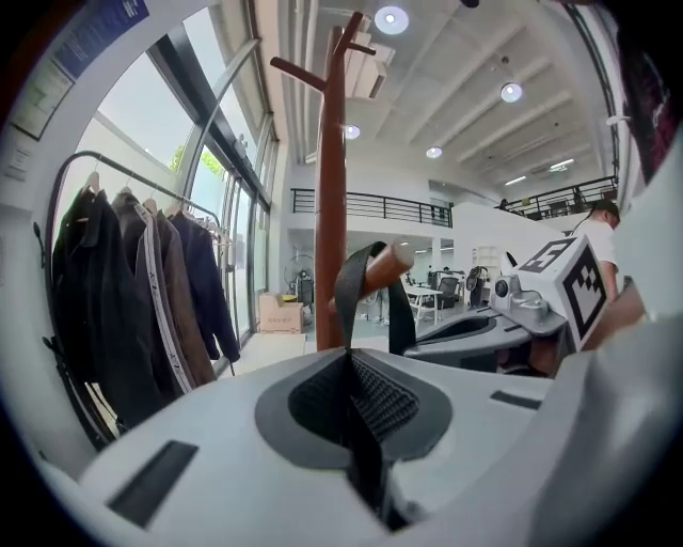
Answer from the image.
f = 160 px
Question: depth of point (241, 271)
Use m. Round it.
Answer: 2.2 m

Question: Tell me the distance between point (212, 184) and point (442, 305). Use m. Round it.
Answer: 3.8 m

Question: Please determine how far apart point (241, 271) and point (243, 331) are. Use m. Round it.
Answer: 0.9 m

